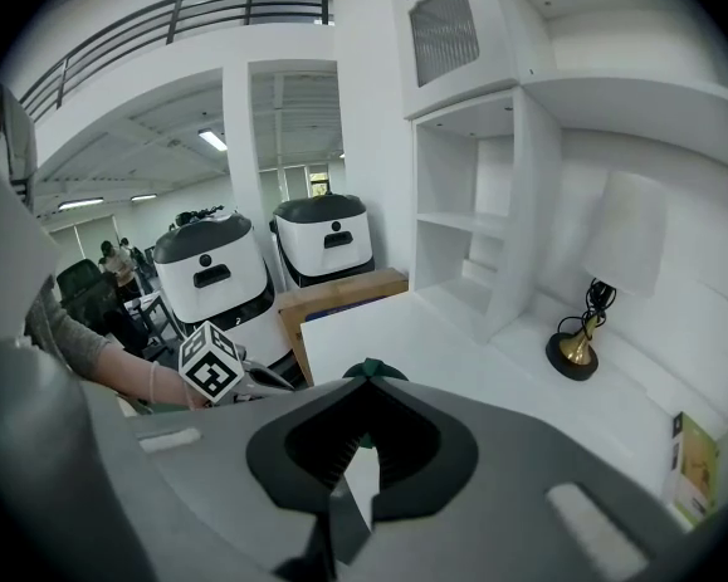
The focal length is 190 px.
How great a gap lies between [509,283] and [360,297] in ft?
2.022

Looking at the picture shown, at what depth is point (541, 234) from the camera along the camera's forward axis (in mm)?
308

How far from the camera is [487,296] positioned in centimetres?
52.8

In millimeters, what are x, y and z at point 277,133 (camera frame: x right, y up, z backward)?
(-1619, 2855, -2690)

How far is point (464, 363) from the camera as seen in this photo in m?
0.356

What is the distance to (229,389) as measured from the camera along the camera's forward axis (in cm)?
21.5

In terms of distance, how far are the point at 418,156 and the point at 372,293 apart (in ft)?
1.931

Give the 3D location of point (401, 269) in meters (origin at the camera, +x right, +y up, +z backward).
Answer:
(0.223, 0.127, -1.105)

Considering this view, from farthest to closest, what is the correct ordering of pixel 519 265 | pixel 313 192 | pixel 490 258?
pixel 313 192, pixel 490 258, pixel 519 265

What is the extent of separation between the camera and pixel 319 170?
463.5 cm

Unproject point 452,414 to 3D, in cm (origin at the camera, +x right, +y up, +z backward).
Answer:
(3.4, -4.9, -6.4)

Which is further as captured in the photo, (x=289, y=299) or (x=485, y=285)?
(x=289, y=299)

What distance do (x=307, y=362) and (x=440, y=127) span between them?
1.057 m

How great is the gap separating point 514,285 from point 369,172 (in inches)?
45.49

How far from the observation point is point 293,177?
4.566m

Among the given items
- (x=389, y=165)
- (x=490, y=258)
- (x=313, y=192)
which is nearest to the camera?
(x=490, y=258)

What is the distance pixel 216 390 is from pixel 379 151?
4.074ft

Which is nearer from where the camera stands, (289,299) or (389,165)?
(289,299)

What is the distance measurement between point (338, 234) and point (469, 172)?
27.39 inches

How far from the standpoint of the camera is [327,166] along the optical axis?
4634mm

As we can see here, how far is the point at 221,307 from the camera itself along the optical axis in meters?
0.782

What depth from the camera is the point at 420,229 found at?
1.640 feet
